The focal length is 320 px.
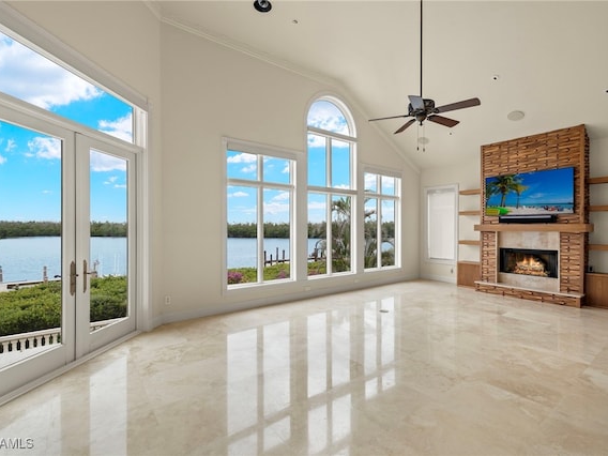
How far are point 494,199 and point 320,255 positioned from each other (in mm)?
4254

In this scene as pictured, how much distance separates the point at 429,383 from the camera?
3.05 m

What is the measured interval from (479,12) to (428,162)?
4.47 metres

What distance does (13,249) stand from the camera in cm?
283

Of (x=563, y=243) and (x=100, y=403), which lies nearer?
(x=100, y=403)

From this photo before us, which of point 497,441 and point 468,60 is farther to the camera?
point 468,60

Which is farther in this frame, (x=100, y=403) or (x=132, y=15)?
(x=132, y=15)

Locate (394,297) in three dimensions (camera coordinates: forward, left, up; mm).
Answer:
(6830, -1937, -1482)

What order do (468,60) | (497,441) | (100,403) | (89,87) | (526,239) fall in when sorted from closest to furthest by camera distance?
(497,441) → (100,403) → (89,87) → (468,60) → (526,239)

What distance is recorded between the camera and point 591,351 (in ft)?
12.8

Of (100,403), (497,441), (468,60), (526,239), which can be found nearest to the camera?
(497,441)

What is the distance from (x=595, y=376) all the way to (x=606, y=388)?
0.26m

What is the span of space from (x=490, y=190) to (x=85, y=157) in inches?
311

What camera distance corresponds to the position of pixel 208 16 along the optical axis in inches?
195

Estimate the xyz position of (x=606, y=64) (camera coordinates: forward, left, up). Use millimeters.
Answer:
(5043, -4763, 2571)

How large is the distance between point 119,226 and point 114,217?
0.14 meters

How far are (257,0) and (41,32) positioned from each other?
2814mm

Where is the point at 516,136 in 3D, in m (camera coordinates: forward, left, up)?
(7.05, -4.69, 2.02)

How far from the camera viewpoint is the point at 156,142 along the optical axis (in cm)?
470

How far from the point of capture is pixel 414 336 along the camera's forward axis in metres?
4.39

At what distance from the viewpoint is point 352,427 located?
7.79 feet

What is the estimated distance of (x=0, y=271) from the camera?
2723 millimetres

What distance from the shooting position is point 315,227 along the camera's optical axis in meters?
7.07
